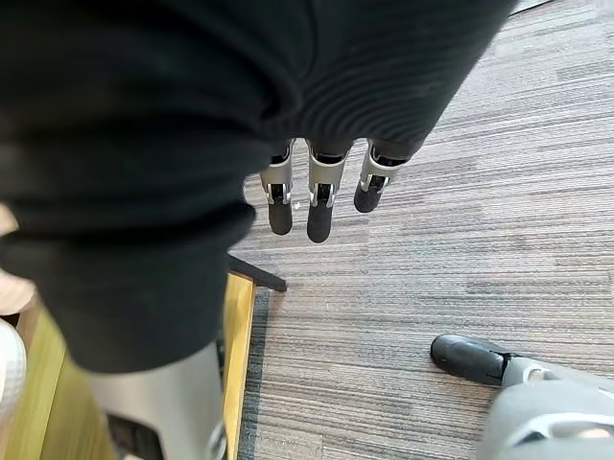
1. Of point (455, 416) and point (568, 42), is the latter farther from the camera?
yes
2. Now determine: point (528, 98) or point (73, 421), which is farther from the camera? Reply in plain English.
As for point (528, 98) and point (73, 421), the farther away is point (528, 98).
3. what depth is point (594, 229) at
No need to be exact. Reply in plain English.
Along the camera's viewing axis, point (594, 229) is 46 centimetres out.
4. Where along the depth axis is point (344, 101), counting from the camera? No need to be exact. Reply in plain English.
The camera is separated from point (344, 101) by 6 centimetres.
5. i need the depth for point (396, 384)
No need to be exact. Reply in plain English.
Looking through the camera, point (396, 384) is about 51 centimetres away.
